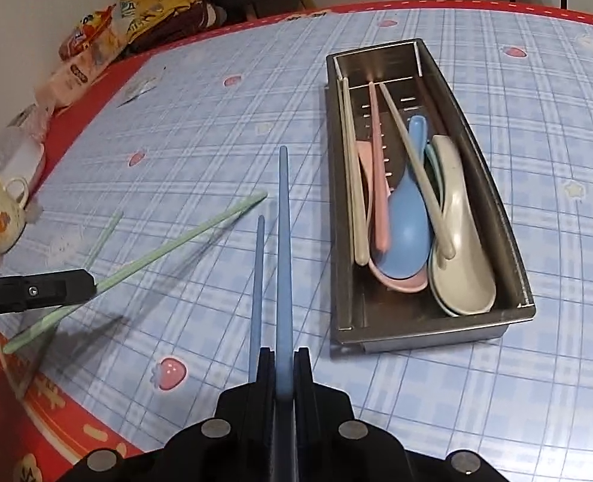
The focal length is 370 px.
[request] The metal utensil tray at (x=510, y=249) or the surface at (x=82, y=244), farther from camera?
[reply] The surface at (x=82, y=244).
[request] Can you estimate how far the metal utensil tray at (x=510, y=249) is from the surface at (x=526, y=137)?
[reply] ~15cm.
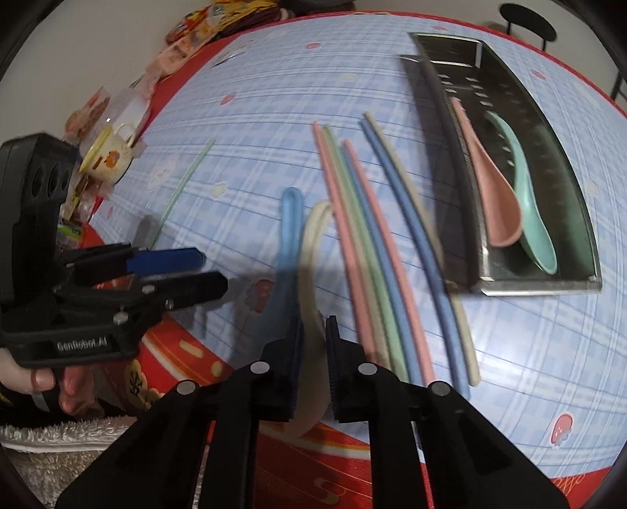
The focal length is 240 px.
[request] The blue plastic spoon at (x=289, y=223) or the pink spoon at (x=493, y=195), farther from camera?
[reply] The blue plastic spoon.
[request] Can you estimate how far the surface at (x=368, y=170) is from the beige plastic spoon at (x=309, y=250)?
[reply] ~8cm.
